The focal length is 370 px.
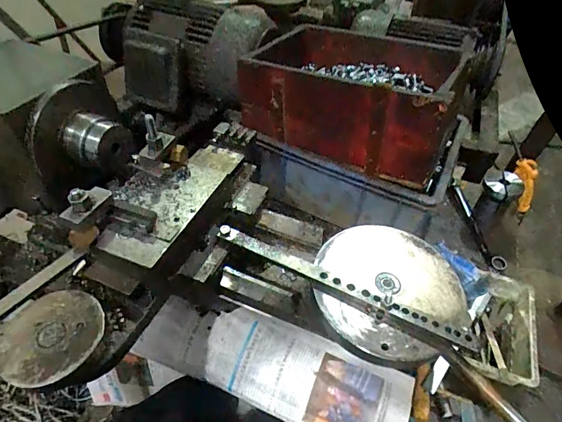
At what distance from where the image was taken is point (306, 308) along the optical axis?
0.472 m

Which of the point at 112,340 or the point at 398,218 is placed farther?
the point at 398,218

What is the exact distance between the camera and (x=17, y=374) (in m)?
0.347

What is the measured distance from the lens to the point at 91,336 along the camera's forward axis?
1.215 ft

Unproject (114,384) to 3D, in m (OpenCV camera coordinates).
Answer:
(-0.315, 0.328, 0.697)

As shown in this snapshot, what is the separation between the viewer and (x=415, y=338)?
42.4 centimetres

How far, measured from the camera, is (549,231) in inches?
80.31

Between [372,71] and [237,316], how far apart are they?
51.9cm

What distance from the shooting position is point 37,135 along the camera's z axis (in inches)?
19.03

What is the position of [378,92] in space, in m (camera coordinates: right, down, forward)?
(0.140, -0.169, 0.527)

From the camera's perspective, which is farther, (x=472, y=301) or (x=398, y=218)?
(x=398, y=218)

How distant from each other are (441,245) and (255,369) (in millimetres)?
373

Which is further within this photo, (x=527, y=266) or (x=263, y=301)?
(x=527, y=266)

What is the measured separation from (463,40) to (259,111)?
0.515m

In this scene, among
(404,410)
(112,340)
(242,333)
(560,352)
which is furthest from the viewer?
(560,352)

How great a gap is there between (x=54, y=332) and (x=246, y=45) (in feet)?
1.967

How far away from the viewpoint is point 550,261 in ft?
6.598

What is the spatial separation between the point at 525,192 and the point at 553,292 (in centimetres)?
95.4

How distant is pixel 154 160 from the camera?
0.489m

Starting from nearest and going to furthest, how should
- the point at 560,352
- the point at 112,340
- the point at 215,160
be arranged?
1. the point at 112,340
2. the point at 215,160
3. the point at 560,352

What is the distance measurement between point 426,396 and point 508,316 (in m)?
0.241

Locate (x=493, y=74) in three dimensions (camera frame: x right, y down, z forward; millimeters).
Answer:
(517, -334, 899)

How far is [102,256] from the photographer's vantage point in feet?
1.469
